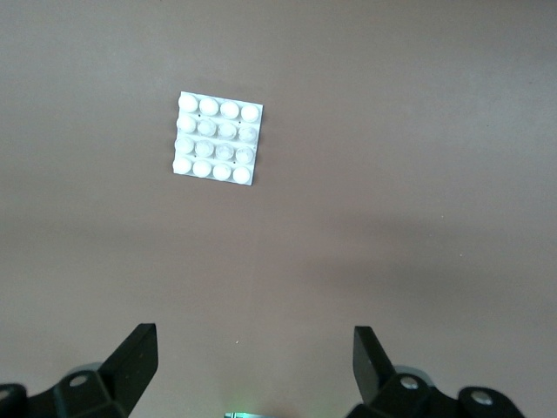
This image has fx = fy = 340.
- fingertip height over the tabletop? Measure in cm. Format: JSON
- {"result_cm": 40.3}
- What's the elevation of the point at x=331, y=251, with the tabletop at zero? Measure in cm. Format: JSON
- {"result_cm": 0.0}
